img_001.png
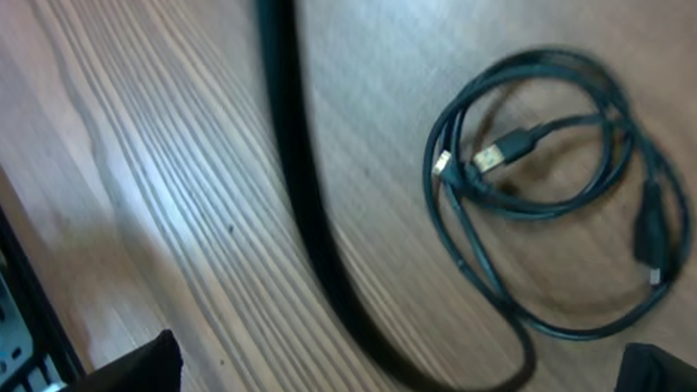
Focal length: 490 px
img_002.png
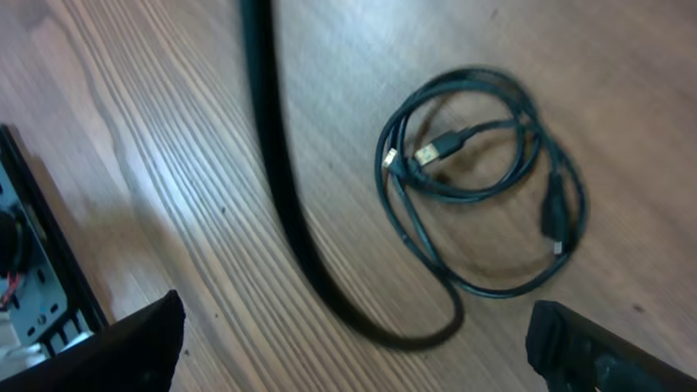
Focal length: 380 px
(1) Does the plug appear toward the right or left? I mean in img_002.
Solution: right
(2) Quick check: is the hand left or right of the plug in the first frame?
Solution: left
